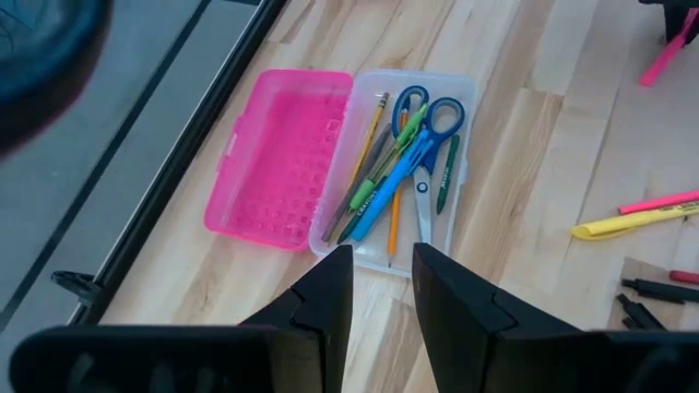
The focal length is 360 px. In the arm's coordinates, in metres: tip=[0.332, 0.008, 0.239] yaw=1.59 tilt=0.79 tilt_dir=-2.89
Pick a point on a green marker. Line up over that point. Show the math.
Green marker: pixel (445, 183)
Going straight down, the gripper lands at: (423, 322)
Gap right in the image ~ 0.034 m
Gap up in the image ~ 0.131 m
Image right, in the arm's axes = (cos(yaw), sin(yaw)) = (cos(1.59), sin(1.59)) = (-0.019, 1.000)
Image up, in the arm's axes = (-sin(yaw), cos(yaw)) = (-1.000, -0.019)
Move = gap right * image right + gap up * image up = 0.034 * (-0.019, 1.000) + 0.131 * (-1.000, -0.019) = (-0.132, 0.032) m
Goal = tip + move = (0.332, 0.008) + (-0.132, 0.032) = (0.200, 0.040) m
Length of the move = sqrt((-0.132)**2 + 0.032**2) = 0.136 m
Lined up before the move (within 0.02 m)? 0.136 >= 0.02, so no
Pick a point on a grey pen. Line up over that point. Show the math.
Grey pen: pixel (375, 152)
Going straight down, the gripper lands at: (423, 322)
Gap right in the image ~ -0.036 m
Gap up in the image ~ 0.175 m
Image right, in the arm's axes = (cos(yaw), sin(yaw)) = (cos(1.59), sin(1.59)) = (-0.019, 1.000)
Image up, in the arm's axes = (-sin(yaw), cos(yaw)) = (-1.000, -0.019)
Move = gap right * image right + gap up * image up = -0.036 * (-0.019, 1.000) + 0.175 * (-1.000, -0.019) = (-0.174, -0.039) m
Goal = tip + move = (0.332, 0.008) + (-0.174, -0.039) = (0.158, -0.031) m
Length of the move = sqrt((-0.174)**2 + (-0.039)**2) = 0.178 m
Lined up before the move (within 0.02 m)? 0.178 >= 0.02, so no
